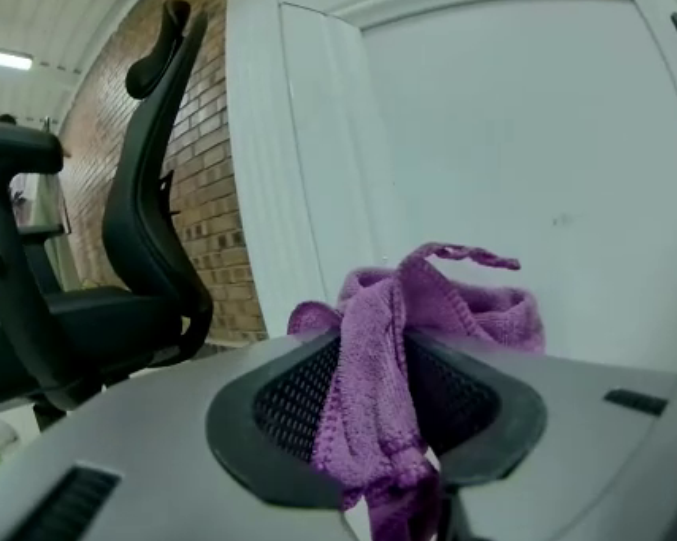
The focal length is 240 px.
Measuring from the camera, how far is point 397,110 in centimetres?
9.9

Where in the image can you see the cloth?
[392,360]

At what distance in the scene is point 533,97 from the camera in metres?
0.071

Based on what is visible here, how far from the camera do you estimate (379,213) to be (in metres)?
0.117

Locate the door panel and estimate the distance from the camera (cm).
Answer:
(530, 164), 8.2 cm

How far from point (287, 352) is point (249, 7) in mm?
224

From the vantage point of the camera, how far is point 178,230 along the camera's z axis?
36.41 inches

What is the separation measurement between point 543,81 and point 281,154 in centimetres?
14.8

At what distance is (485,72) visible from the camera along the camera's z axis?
0.251ft

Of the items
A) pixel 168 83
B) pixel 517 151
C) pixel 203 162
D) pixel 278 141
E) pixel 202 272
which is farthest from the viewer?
pixel 202 272

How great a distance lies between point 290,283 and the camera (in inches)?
5.78

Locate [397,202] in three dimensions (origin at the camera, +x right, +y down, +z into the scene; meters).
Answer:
(0.029, -0.033, 0.112)

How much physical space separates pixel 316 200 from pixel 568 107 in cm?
14.2

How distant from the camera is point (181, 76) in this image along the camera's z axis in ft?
0.992

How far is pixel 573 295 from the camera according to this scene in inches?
3.51

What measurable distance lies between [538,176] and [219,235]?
906mm

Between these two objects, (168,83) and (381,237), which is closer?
(381,237)

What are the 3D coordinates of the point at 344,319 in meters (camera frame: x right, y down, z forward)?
(0.002, 0.019, 0.093)

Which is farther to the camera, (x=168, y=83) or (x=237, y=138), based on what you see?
(x=168, y=83)
